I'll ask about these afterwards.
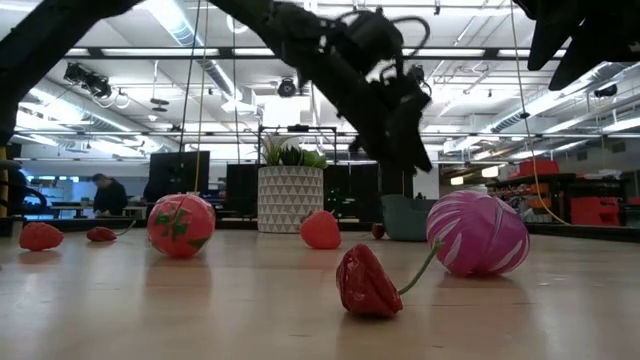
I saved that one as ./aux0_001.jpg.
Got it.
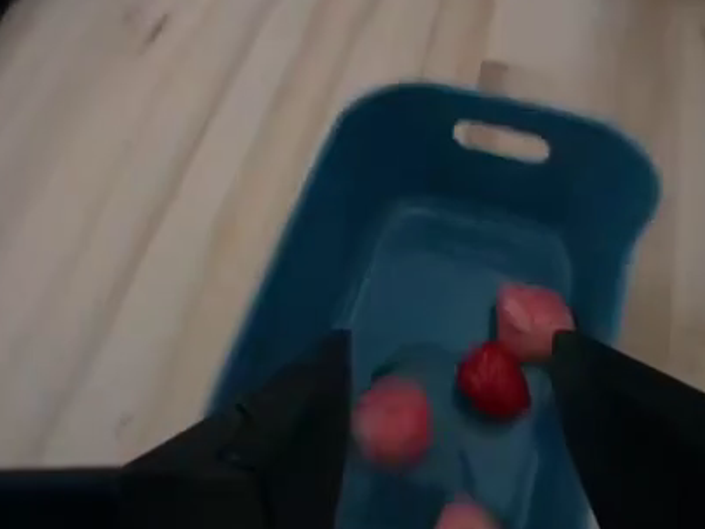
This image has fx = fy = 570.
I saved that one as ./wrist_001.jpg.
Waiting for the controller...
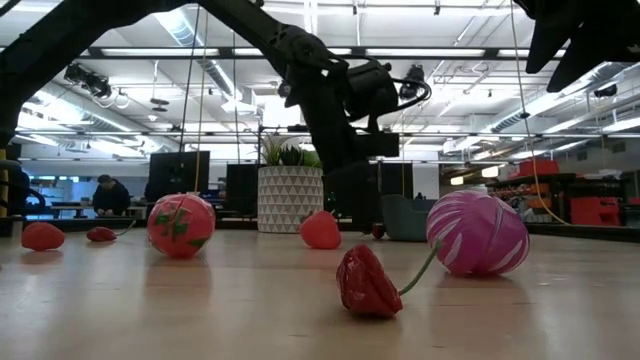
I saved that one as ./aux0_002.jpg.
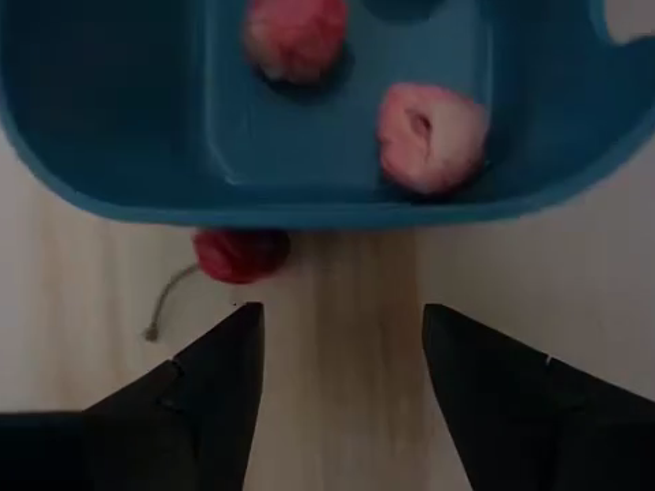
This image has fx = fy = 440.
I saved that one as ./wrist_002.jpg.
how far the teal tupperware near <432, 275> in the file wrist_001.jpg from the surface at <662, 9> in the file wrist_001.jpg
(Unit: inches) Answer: 7.6 inches
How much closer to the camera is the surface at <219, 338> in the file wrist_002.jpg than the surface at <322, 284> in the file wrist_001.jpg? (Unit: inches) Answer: 4.2 inches
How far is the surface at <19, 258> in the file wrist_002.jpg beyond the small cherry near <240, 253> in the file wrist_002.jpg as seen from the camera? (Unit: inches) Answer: 1.0 inches
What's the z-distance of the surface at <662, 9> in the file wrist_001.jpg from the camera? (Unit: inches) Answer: 10.8 inches
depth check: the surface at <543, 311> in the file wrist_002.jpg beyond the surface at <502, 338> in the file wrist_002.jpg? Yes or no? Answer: yes
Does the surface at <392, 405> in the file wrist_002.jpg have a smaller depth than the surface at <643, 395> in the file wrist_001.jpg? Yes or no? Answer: no
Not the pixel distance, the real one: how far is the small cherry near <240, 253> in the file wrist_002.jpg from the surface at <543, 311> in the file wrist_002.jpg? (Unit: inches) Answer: 3.1 inches
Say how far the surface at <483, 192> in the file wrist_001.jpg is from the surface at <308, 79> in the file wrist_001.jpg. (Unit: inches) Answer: 4.2 inches
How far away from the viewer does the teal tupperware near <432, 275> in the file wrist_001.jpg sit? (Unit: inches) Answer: 8.6 inches
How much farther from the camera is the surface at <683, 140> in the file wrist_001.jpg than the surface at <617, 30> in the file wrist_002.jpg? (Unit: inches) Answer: 4.9 inches
